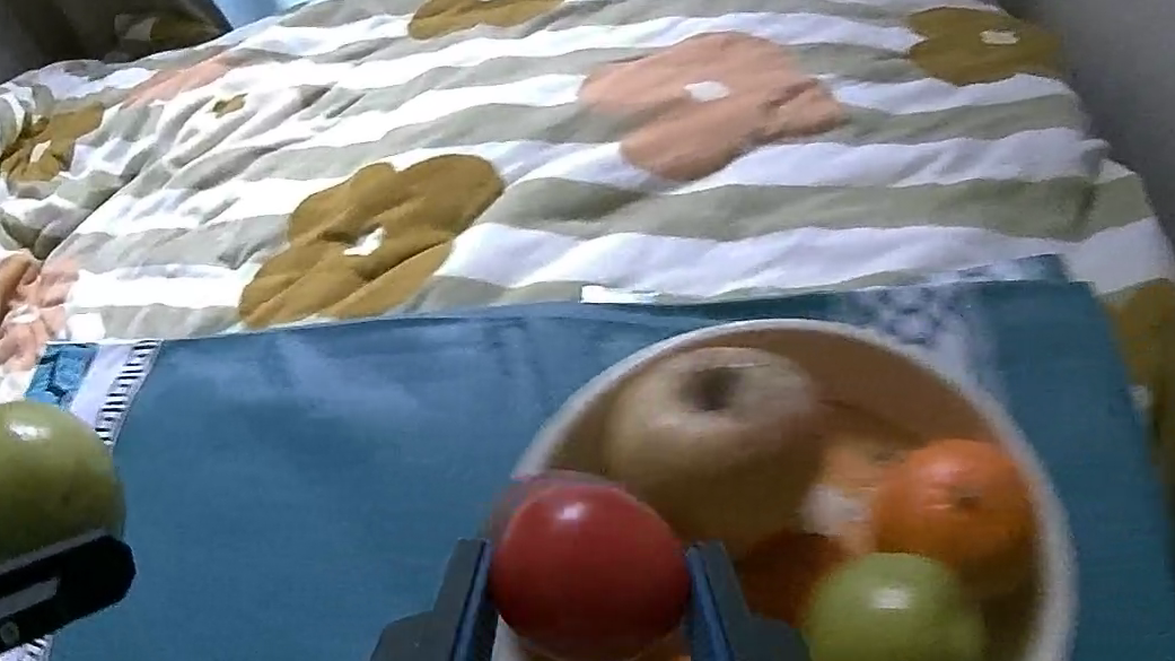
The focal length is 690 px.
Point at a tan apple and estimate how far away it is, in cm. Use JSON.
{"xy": [713, 428], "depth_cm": 20.8}
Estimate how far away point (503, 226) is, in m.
0.646
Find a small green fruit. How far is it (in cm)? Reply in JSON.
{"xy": [892, 626], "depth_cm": 16.0}
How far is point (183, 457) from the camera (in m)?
0.322
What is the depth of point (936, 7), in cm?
79.2
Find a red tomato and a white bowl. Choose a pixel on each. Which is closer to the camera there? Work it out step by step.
Red tomato: pixel (589, 579), depth ≈ 10.2 cm
White bowl: pixel (1052, 611), depth ≈ 18.3 cm
Compare the depths: 10.2 < 18.3
Closer to the camera: red tomato
